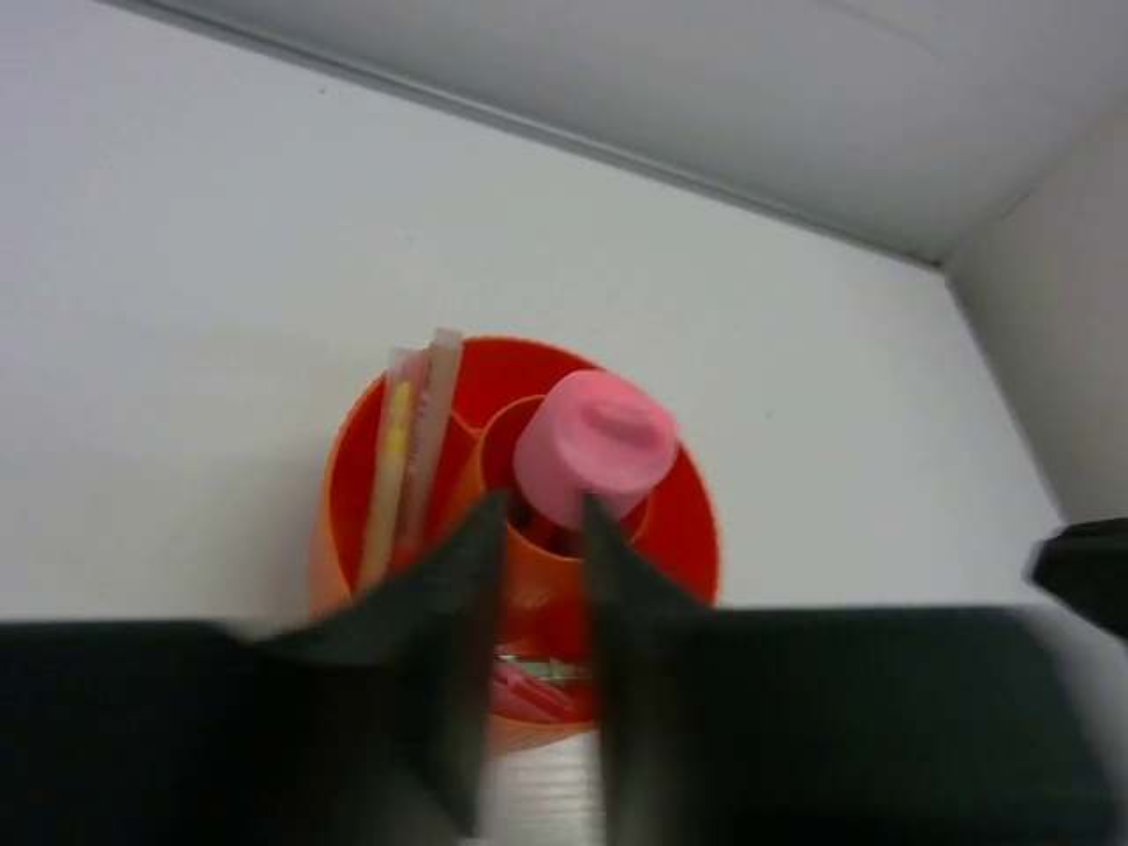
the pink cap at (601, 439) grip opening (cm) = 4.0
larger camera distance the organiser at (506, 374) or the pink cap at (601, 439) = organiser
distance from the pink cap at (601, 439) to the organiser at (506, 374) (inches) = 4.0
